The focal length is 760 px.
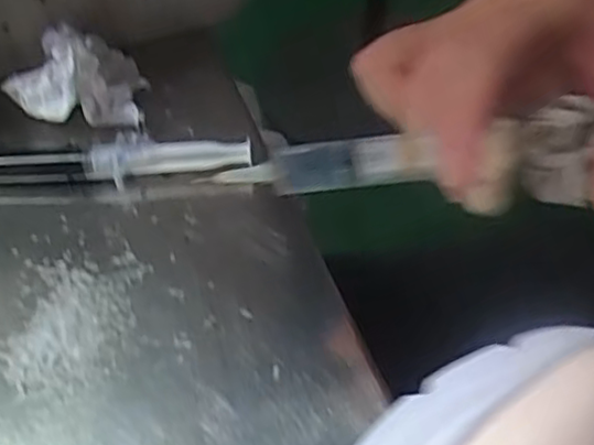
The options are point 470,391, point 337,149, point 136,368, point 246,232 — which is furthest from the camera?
point 246,232

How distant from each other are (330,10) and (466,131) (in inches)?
37.45

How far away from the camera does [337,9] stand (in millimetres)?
1169

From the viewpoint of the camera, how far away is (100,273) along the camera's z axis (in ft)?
1.205

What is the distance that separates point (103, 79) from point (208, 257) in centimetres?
11.2

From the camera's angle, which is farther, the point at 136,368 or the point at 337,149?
the point at 136,368

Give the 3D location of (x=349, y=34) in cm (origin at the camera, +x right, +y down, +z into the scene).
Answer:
(8.4, -30.1, 122.9)

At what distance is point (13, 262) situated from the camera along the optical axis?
372 mm

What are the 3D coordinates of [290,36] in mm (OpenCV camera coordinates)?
(-10, -274, 1131)

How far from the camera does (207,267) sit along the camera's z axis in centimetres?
37.2

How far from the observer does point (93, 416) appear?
0.323 m

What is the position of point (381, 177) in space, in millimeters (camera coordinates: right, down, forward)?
(29, -15, 266)

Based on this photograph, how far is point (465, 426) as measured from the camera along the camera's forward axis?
0.205 m

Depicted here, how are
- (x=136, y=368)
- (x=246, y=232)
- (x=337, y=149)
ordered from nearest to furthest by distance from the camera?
(x=337, y=149)
(x=136, y=368)
(x=246, y=232)

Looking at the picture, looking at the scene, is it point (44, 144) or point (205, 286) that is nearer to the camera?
point (205, 286)

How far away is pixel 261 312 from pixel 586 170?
163mm

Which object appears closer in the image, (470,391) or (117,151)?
(470,391)

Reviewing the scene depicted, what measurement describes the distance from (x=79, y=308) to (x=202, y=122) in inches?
5.27

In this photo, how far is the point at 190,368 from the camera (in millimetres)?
340

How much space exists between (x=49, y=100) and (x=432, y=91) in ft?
0.719

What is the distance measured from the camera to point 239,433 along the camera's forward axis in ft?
1.055

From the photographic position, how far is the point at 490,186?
0.242 m
